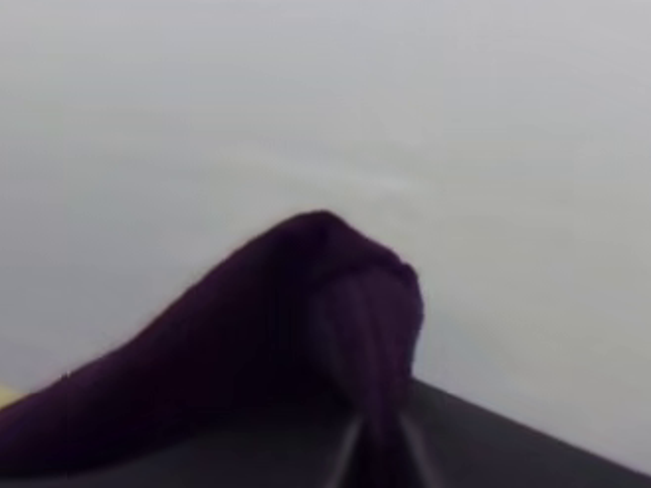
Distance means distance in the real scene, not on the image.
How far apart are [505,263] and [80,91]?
0.269 meters

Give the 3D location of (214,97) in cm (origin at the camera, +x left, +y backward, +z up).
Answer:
(6.2, -36.8, 8.1)

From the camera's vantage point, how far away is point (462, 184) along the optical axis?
0.350 m

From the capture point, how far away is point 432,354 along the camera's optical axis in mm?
387

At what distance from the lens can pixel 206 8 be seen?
13.87 inches

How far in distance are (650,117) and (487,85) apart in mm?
86

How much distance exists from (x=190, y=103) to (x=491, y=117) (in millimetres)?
166

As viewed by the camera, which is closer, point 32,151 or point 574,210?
point 574,210

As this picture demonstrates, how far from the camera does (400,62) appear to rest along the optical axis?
33.7 centimetres

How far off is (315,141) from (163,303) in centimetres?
14.7

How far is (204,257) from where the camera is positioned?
15.87 inches

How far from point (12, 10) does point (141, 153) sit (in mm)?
131

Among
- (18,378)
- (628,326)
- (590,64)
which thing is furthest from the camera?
(18,378)

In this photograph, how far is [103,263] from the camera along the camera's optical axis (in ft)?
1.392

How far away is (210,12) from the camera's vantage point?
1.157ft

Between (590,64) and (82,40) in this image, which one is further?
(82,40)

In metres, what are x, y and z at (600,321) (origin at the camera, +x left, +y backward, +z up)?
(-0.152, -0.356, -0.044)

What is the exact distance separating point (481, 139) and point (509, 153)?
1.6 cm

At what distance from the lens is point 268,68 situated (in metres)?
0.355

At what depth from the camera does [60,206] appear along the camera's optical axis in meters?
0.419

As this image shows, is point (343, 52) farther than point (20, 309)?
No

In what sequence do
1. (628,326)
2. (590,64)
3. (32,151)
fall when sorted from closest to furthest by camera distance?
(590,64), (628,326), (32,151)

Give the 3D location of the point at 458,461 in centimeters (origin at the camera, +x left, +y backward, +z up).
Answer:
(-1.2, -6.1, -2.1)
